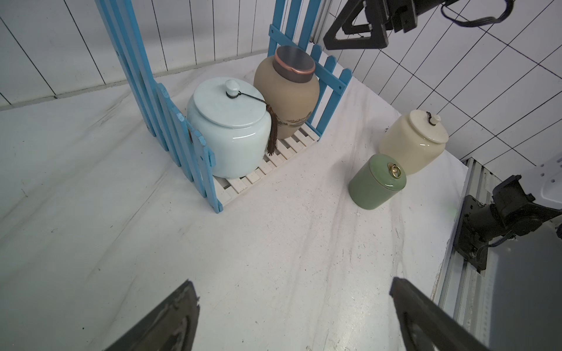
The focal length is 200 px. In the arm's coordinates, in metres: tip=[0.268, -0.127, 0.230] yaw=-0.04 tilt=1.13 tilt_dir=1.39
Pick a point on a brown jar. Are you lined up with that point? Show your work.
Brown jar: pixel (285, 81)
Going straight down, the gripper lands at: (245, 315)
Error right in the picture ≈ 0.012 m
Error up in the picture ≈ 0.293 m
Picture right, in the arm's axes = (cos(yaw), sin(yaw)) = (cos(-0.04), sin(-0.04)) = (0.999, -0.040)
Picture up, in the arm's axes = (-sin(yaw), cos(yaw)) = (0.040, 0.999)
Move = error right * picture right + error up * picture up = 0.012 * (0.999, -0.040) + 0.293 * (0.040, 0.999) = (0.024, 0.292) m
Target = tip + move = (0.268, -0.127) + (0.024, 0.292) = (0.292, 0.165) m
Distance to move = sqrt(0.024^2 + 0.292^2) = 0.293 m
Lined up (within 0.02 m)? 0.293 >= 0.02, so no
